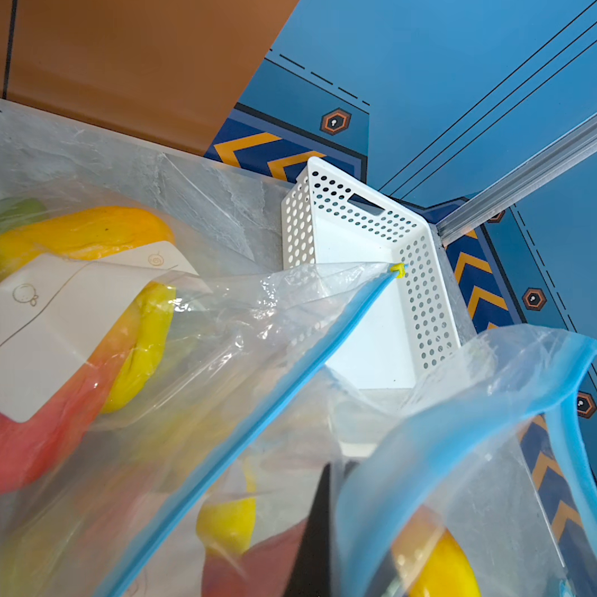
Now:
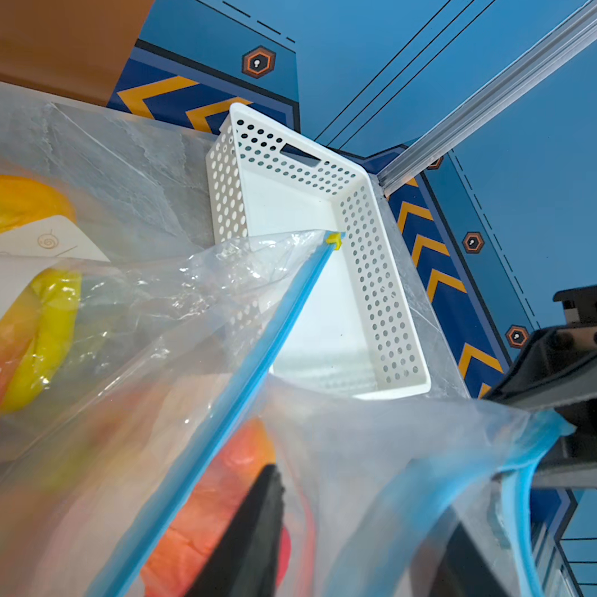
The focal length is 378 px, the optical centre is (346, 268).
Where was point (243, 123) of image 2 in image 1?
[317, 175]
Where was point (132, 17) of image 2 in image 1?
[236, 85]
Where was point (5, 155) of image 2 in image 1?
[125, 195]
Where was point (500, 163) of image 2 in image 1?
[565, 220]
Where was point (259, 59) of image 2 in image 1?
[336, 119]
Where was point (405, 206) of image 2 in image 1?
[462, 257]
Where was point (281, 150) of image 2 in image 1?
[349, 199]
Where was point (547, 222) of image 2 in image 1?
out of view
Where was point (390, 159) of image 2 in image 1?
[450, 211]
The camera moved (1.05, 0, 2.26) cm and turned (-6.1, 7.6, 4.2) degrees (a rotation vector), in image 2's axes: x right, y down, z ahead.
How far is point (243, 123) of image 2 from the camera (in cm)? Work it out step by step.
Same point in image 1: (317, 175)
Lens distortion: small, but non-square pixels can throw off triangulation
Estimated depth ~ 46.9 cm
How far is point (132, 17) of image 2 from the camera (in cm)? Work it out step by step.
Same point in image 1: (236, 85)
Lens distortion: small, but non-square pixels can throw off triangulation
Estimated depth ~ 37.0 cm
